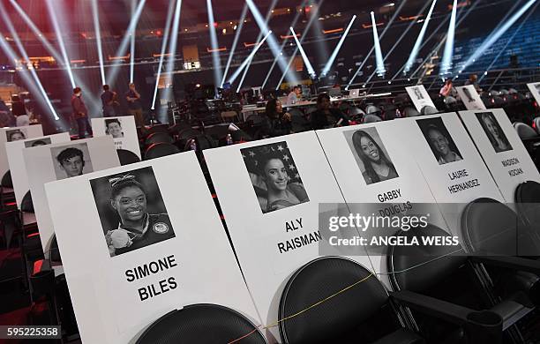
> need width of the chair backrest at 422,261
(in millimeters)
468 millimeters wide.
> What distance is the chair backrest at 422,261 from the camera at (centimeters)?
About 296.2 centimeters.
